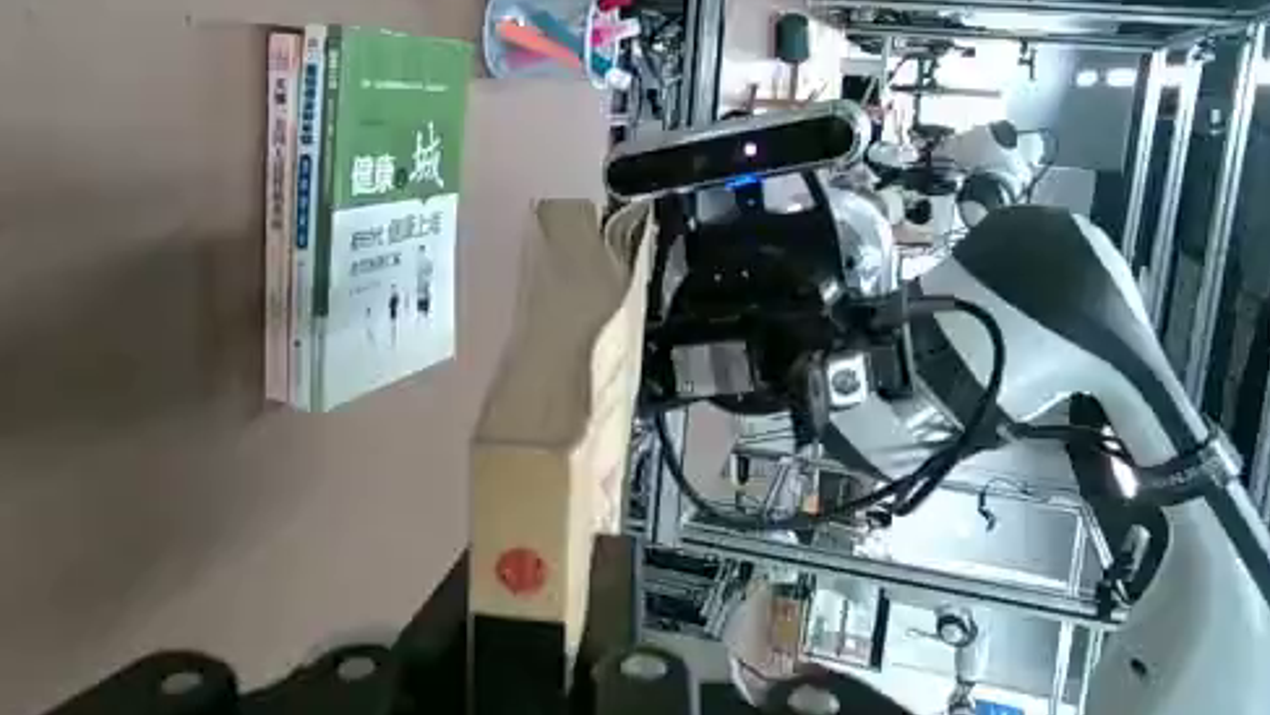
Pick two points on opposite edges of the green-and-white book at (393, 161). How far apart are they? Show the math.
Real size ≈ 23.5 cm
Edges: (384, 385), (399, 36)
Apparent size = sqrt((399 - 384)^2 + (385 - 36)^2) = 349 px
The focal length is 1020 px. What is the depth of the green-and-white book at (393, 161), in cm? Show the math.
Depth = focal length * real size / apparent size = 1020 * 23.5 / 349 = 68.7 cm
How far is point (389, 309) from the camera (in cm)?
69.1
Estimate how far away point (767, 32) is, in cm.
232.9
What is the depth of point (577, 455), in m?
0.107
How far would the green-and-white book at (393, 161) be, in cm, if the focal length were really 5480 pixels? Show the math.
Depth = focal length * real size / apparent size = 5480 * 23.5 / 349 = 369.0 cm
